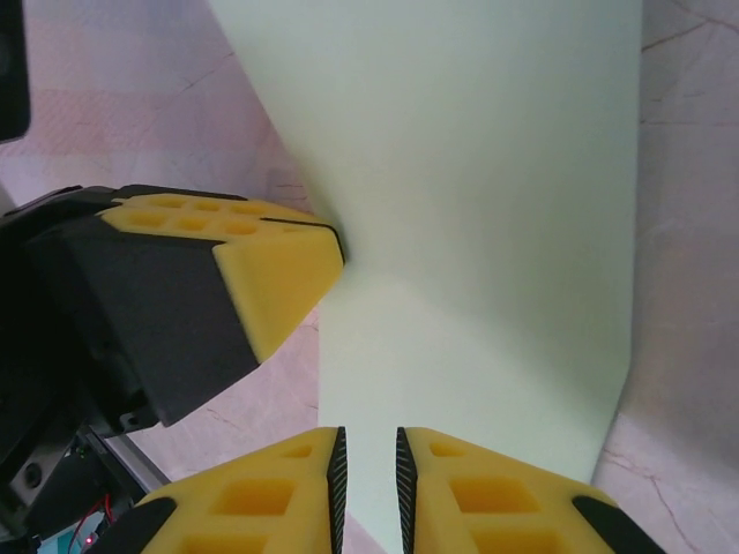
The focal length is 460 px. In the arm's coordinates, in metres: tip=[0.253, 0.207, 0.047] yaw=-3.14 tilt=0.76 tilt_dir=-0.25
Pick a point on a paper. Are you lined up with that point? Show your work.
Paper: at (460, 133)
Spot straight below the gripper: (472, 377)
Error right in the picture ≈ -0.006 m
Error up in the picture ≈ 0.063 m
Picture right, in the arm's axes = (cos(yaw), sin(yaw)) = (cos(-3.14), sin(-3.14)) = (-1.000, -0.002)
Picture up, in the arm's axes = (-sin(yaw), cos(yaw)) = (0.002, -1.000)
Move = error right × picture right + error up × picture up = -0.006 × (-1.000, -0.002) + 0.063 × (0.002, -1.000) = (0.006, -0.063) m
Target = tip + move = (0.253, 0.207) + (0.006, -0.063) = (0.259, 0.144) m
Distance to move = √(0.006² + (-0.063)²) = 0.063 m
Lined up (within 0.02 m)? 0.063 ≥ 0.02, so no
